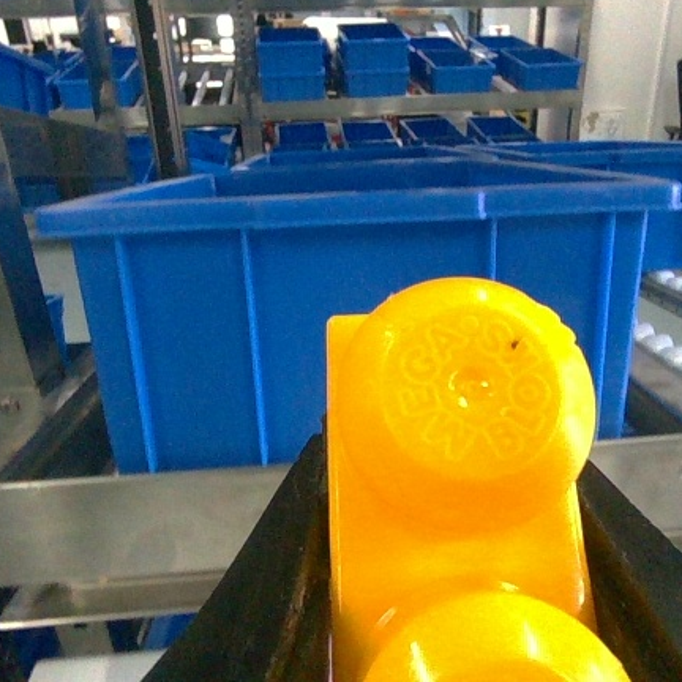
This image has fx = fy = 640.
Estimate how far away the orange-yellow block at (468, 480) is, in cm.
7.1
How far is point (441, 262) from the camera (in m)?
0.358
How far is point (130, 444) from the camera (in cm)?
37.4
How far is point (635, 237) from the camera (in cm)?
36.7
